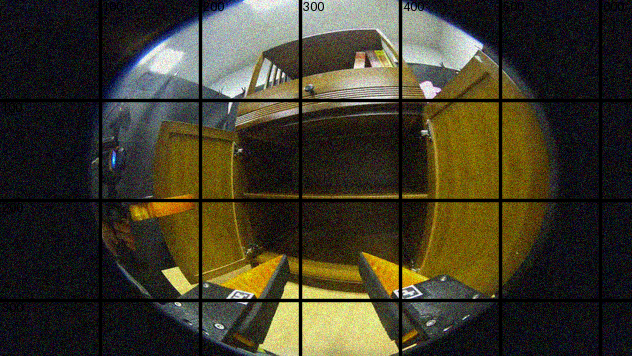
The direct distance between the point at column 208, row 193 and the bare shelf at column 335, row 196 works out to 36.6cm.
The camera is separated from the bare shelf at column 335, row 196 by 38.0cm.
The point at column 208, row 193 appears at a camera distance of 38.5cm.
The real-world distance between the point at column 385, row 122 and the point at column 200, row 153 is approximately 54.6cm.
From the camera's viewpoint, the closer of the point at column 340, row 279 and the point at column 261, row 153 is the point at column 340, row 279.
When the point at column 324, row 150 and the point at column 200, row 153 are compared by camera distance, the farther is the point at column 324, row 150.
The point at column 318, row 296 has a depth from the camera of 41.9cm.
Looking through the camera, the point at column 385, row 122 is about 39.9cm away.
